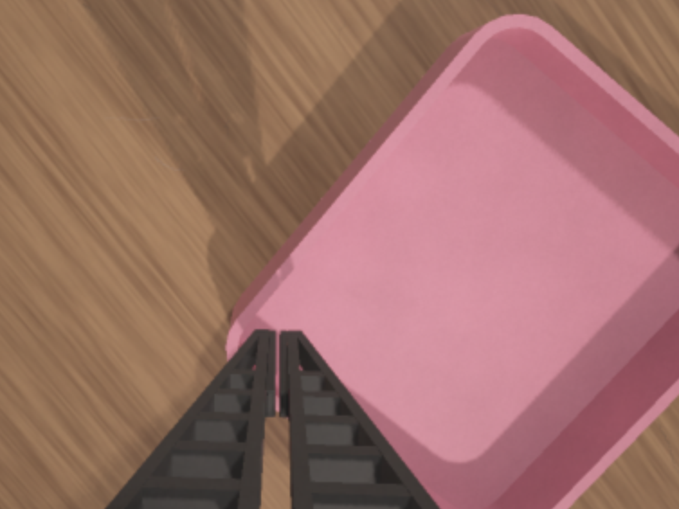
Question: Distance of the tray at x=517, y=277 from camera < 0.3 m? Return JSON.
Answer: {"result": true}

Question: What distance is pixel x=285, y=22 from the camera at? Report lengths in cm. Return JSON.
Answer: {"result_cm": 13.9}

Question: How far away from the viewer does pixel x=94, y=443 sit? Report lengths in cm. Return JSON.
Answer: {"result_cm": 16.0}

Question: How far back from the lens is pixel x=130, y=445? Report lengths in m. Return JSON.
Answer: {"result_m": 0.162}

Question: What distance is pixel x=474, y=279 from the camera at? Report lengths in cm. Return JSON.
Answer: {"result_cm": 16.0}

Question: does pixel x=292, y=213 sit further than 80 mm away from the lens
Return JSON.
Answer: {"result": true}

